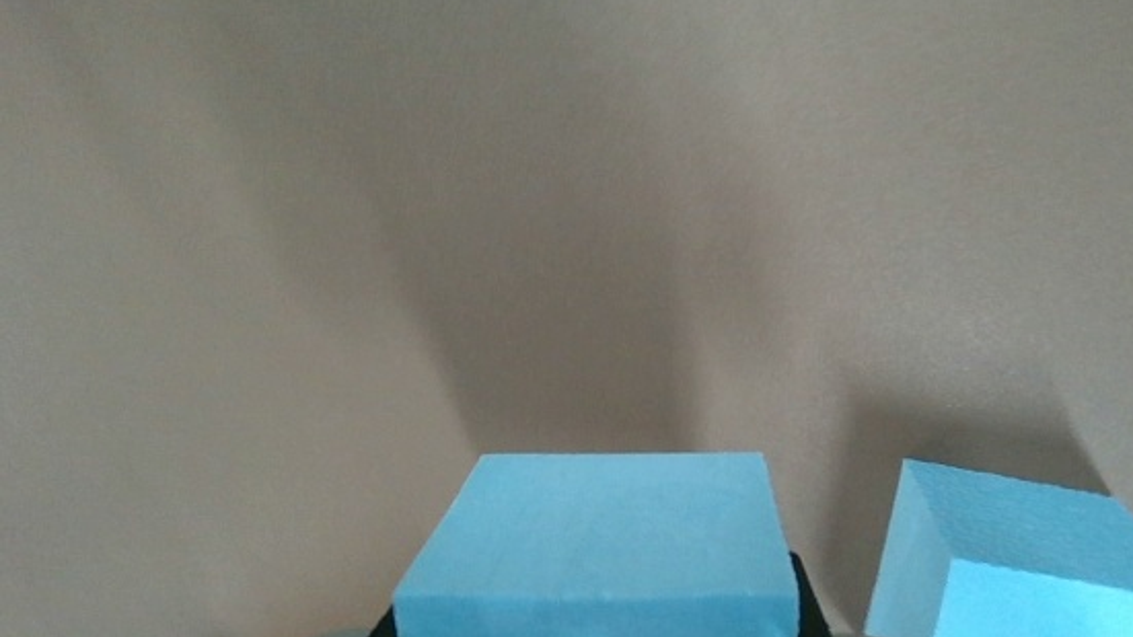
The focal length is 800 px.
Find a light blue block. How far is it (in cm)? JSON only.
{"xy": [597, 611], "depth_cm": 11.7}
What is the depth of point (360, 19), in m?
0.224
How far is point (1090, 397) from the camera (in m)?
0.219
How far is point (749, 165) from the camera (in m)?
0.219
